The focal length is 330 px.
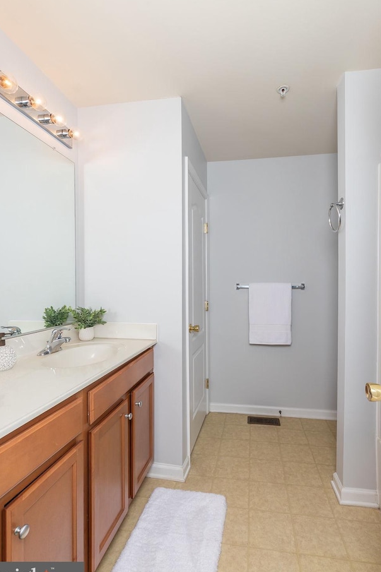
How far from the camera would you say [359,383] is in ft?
5.95

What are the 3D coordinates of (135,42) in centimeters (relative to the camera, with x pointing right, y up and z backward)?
(-26, 116, -159)

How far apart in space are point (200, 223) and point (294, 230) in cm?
89

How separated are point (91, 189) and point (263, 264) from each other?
168 cm

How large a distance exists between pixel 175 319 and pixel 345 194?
3.93 ft

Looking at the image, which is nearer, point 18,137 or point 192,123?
point 18,137

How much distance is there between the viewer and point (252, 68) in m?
1.78

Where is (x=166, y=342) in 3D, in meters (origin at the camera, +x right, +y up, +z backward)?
(-0.15, -0.35, -2.05)

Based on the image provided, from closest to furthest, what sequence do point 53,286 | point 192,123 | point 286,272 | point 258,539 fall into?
point 258,539
point 53,286
point 192,123
point 286,272

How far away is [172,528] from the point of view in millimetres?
1610

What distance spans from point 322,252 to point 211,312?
115 cm

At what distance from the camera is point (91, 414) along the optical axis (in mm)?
1240

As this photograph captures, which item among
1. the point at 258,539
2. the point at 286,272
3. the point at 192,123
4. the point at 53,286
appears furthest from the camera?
the point at 286,272

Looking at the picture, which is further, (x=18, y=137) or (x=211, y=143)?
(x=211, y=143)

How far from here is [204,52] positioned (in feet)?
5.42

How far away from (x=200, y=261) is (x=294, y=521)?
1.88m

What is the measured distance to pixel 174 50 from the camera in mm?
1637

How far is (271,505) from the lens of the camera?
1.82 m

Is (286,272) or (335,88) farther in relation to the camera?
(286,272)

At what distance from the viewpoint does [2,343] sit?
1367 millimetres

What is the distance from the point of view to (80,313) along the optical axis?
201 centimetres

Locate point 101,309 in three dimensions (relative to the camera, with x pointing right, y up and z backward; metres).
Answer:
(-0.56, -0.15, -2.06)

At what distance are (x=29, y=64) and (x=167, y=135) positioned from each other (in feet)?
2.59
